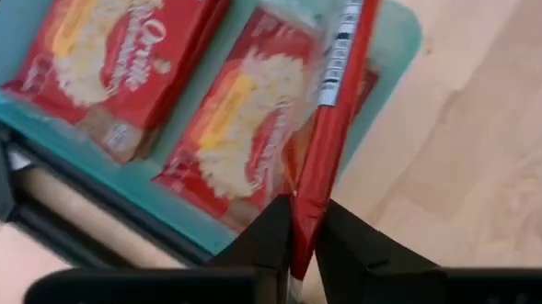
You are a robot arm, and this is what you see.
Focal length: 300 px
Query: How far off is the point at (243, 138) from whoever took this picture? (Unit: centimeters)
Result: 20.5cm
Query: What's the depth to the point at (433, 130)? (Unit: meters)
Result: 0.233m
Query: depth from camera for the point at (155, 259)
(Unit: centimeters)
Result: 25.7cm
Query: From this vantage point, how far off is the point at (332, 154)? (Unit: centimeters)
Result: 7.6cm
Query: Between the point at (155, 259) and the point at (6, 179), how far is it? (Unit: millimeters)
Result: 142mm
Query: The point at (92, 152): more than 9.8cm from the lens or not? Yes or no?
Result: yes
